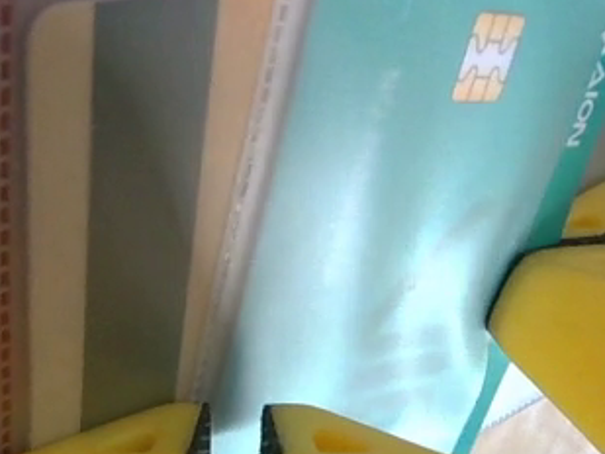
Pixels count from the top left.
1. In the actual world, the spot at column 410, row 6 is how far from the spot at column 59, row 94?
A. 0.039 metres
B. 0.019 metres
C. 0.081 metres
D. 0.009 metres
A. 0.039 metres
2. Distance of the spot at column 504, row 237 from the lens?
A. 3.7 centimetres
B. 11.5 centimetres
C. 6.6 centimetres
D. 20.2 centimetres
B. 11.5 centimetres
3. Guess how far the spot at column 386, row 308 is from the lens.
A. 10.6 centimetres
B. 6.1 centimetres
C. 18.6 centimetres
A. 10.6 centimetres
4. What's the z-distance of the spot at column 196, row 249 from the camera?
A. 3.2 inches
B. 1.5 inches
A. 3.2 inches
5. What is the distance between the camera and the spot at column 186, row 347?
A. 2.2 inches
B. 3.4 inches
B. 3.4 inches
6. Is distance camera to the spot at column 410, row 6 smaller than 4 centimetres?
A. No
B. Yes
A. No
